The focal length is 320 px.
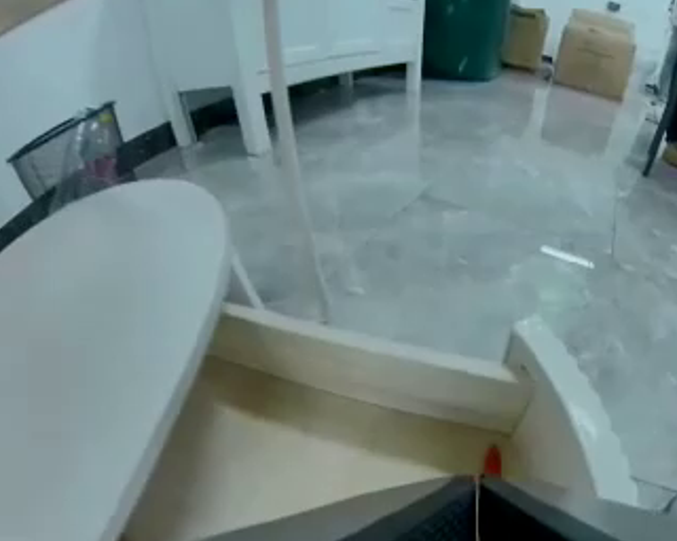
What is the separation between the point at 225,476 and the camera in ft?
0.69

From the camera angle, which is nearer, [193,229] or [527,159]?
[193,229]

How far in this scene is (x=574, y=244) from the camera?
0.46 meters

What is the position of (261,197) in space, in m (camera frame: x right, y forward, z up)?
(-0.169, 0.733, 0.156)

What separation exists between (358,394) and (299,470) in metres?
0.07

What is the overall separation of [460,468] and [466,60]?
2.04 m

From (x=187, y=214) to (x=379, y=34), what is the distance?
1216 millimetres

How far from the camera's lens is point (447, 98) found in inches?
52.65

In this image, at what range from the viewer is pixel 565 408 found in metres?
0.11

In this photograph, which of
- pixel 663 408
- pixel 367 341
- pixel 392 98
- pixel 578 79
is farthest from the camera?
pixel 578 79

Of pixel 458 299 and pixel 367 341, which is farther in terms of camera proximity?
pixel 458 299

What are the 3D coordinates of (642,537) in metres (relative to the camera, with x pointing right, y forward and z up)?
(0.058, 0.032, -0.057)

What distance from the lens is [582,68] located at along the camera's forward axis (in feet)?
5.57

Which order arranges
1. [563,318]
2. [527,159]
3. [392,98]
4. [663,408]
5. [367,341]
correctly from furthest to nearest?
[392,98]
[527,159]
[563,318]
[663,408]
[367,341]

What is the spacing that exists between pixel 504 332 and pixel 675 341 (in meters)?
0.27

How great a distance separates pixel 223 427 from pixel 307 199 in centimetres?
52.3

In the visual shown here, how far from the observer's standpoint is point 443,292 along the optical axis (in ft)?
1.39

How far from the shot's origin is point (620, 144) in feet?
2.86

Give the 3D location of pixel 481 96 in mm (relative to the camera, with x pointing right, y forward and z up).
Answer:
(626, 1383, 884)

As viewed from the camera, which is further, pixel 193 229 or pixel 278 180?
pixel 278 180

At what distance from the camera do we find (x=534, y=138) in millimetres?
892

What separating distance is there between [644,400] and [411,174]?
64.7 cm

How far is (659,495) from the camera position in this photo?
0.15m
